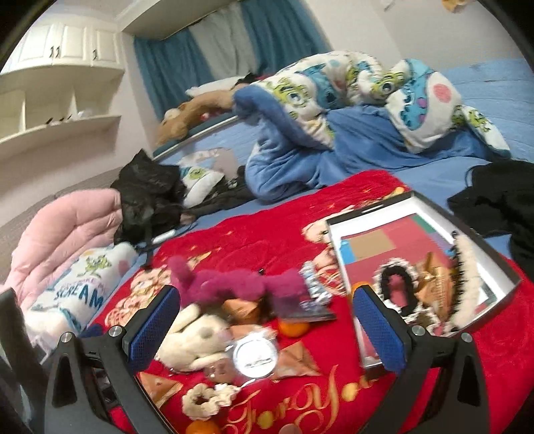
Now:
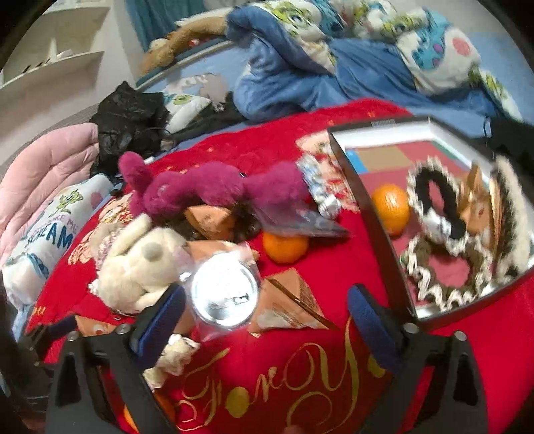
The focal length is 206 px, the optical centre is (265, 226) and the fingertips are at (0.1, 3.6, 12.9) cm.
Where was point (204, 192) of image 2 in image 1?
[237, 291]
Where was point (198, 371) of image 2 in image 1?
[239, 404]
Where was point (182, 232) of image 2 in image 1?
[222, 317]
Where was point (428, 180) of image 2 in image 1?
[390, 275]
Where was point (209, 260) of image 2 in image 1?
[245, 338]
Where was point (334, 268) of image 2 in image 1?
[325, 339]
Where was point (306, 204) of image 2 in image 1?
[308, 297]
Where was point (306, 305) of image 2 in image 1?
[306, 362]
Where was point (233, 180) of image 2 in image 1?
[257, 284]
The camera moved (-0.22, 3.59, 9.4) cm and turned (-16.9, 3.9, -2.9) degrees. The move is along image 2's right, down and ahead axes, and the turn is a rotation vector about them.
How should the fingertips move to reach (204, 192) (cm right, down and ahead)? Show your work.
In image 1: (237, 291)
Lens distortion: too large to triangulate
Estimated depth ≈ 18.3 cm
Right of the camera ≈ -5.7 cm
Down from the camera ≈ -3.2 cm
Offset = (right, down, depth) − fingertips = (-5.7, -3.2, 18.3) − (0.1, 3.6, 12.9) = (-5.8, -6.8, 5.4) cm
Is that point where the fingertips would close? no
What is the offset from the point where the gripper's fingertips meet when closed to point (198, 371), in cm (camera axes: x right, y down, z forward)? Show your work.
In image 1: (239, 404)
Lens distortion: too large to triangulate
Estimated depth ≈ 11.4 cm
Right of the camera ≈ -4.8 cm
Down from the camera ≈ 10.2 cm
Offset = (right, down, depth) − fingertips = (-4.8, 10.2, 11.4) − (0.1, 3.6, 12.9) = (-4.9, 6.6, -1.5) cm
Is that point where the fingertips would close? no
